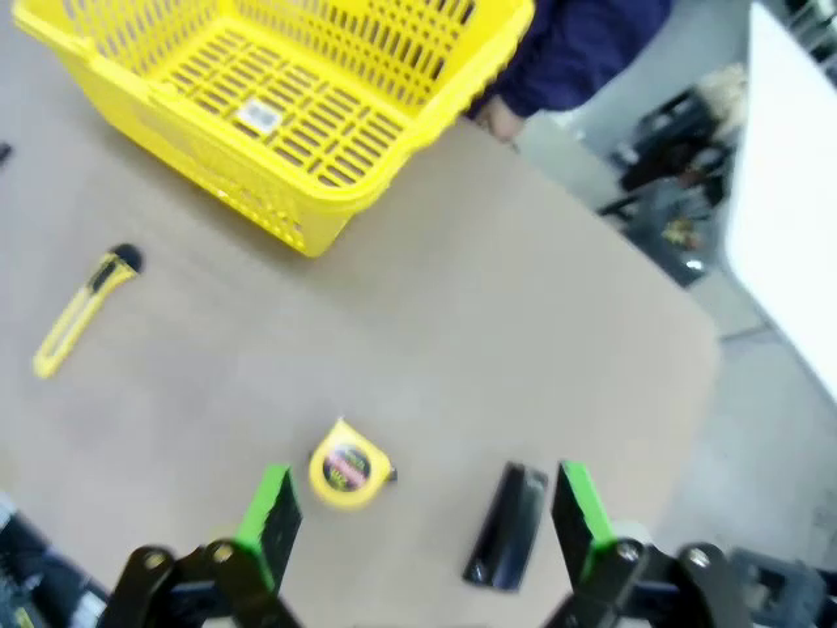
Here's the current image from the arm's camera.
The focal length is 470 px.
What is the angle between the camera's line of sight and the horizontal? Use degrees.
69
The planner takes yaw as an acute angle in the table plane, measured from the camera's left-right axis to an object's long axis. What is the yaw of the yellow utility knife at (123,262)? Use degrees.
52
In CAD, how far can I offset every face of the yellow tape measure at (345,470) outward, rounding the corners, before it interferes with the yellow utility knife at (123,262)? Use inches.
8.5
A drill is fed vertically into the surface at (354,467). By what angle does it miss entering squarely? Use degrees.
4
